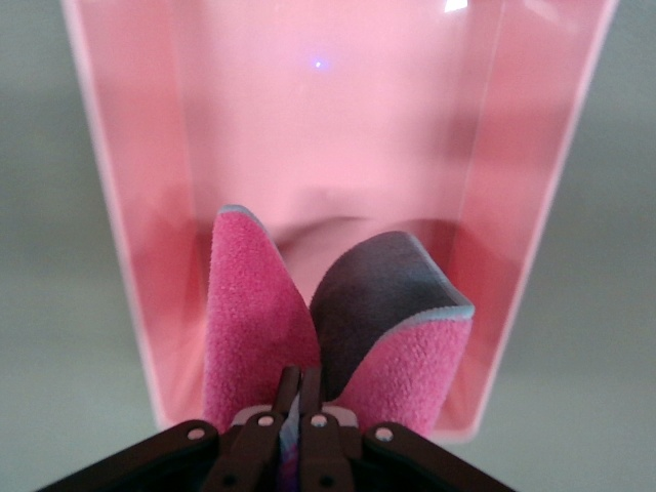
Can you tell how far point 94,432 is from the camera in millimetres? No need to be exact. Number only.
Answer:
442
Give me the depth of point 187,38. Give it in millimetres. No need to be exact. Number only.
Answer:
268
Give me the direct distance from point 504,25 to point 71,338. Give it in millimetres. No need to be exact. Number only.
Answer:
455
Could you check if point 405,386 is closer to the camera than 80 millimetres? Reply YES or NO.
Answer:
NO
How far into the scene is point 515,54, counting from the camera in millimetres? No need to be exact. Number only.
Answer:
251
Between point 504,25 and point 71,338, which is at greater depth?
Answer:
point 71,338
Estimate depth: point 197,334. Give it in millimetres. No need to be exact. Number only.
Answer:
358
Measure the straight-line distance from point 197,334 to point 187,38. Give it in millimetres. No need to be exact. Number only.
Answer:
240
